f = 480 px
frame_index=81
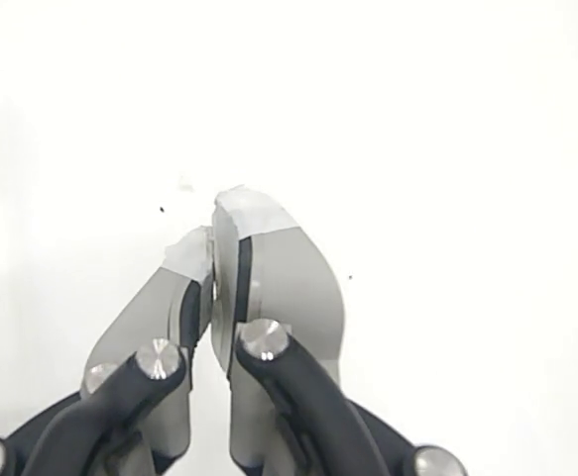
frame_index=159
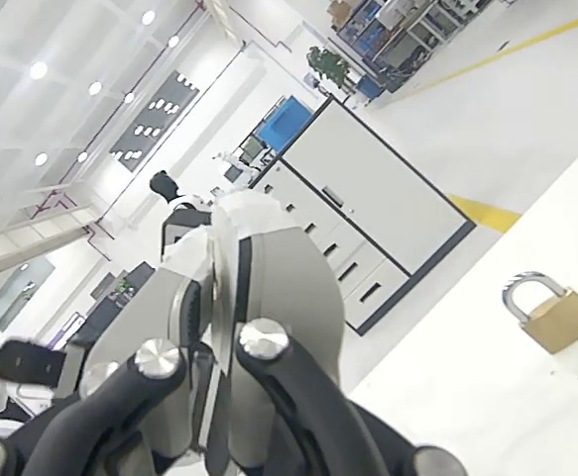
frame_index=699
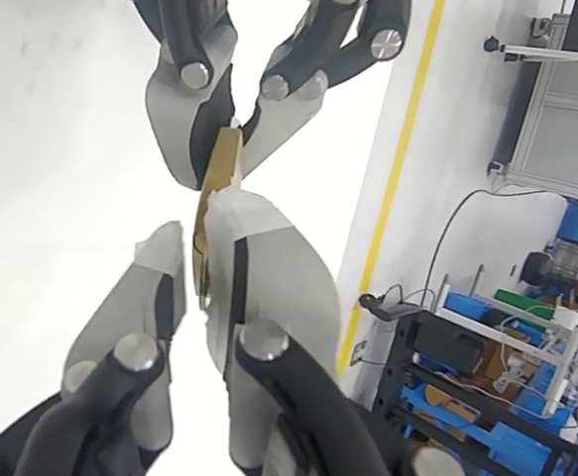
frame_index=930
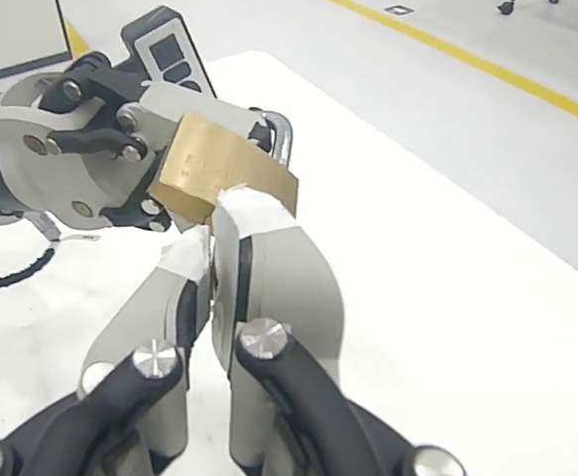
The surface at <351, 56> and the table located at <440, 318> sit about two hundred twenty-nine centimetres from each other.
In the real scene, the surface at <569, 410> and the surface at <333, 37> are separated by two hundred fifty-five centimetres, point to point.
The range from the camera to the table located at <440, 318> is forty centimetres.
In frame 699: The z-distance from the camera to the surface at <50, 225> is twenty-four centimetres.
